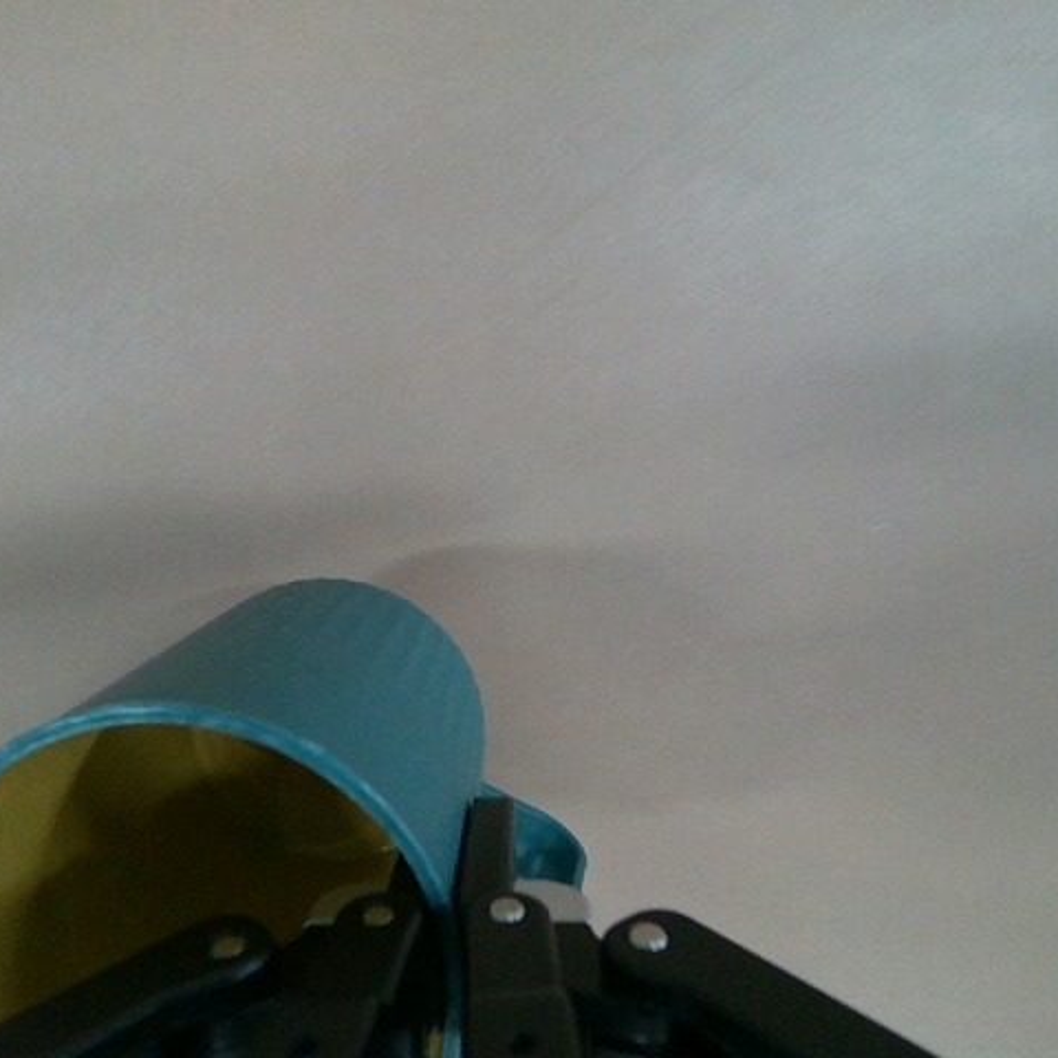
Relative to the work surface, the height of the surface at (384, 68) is 0.0 centimeters.
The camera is 24.6 centimeters above the work surface.
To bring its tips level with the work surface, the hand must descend 9.8 centimeters.
